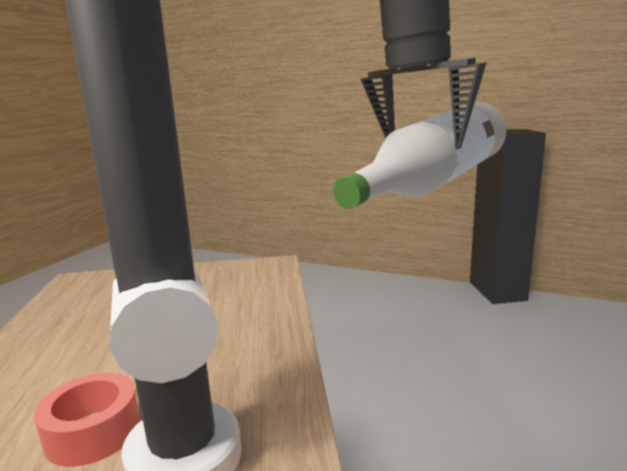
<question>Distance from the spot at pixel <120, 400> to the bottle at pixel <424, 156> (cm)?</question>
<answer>44.9</answer>
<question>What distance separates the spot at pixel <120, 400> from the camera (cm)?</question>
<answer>57.0</answer>
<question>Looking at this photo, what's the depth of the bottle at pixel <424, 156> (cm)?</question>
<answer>48.0</answer>
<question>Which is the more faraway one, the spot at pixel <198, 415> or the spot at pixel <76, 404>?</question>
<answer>spot at pixel <76, 404></answer>
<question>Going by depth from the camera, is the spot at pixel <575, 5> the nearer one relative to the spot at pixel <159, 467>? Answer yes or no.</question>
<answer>No.</answer>
